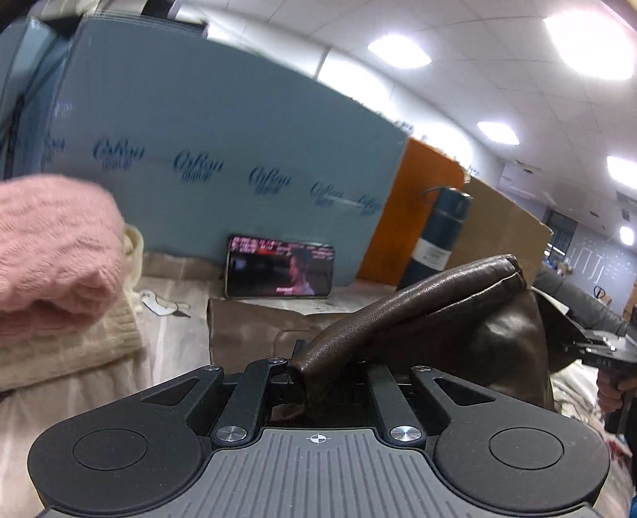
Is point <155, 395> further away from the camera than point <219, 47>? no
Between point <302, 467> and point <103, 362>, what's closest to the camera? point <302, 467>
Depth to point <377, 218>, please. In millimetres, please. 468 millimetres
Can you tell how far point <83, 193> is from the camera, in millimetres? 156 millimetres
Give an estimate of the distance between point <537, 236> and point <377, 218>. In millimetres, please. 524 millimetres
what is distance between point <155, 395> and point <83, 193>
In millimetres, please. 175 millimetres
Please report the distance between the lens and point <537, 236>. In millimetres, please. 650 millimetres
